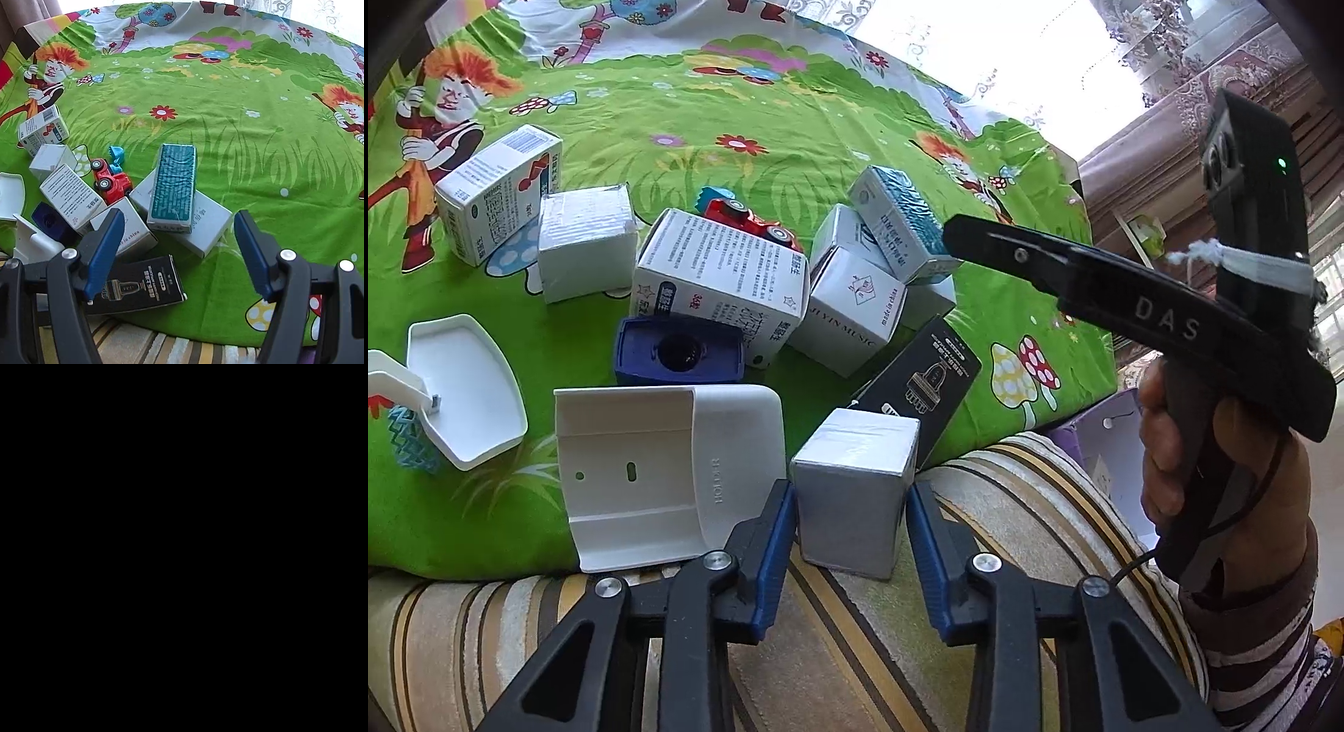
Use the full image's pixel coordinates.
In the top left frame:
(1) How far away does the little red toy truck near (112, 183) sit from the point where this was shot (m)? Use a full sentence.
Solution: The range from the camera to the little red toy truck near (112, 183) is 0.198 metres.
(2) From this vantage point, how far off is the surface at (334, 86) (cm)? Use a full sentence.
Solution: The camera sees the surface at (334, 86) at a depth of 31.7 centimetres.
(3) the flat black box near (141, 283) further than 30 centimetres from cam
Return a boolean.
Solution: false
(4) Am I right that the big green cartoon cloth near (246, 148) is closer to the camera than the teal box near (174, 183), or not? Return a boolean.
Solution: false
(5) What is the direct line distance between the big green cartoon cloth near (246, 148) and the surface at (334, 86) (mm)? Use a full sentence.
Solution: Taking depth into account, the big green cartoon cloth near (246, 148) and the surface at (334, 86) are 281 millimetres apart.
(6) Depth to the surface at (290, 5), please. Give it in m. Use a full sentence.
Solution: The depth of the surface at (290, 5) is 0.357 metres.
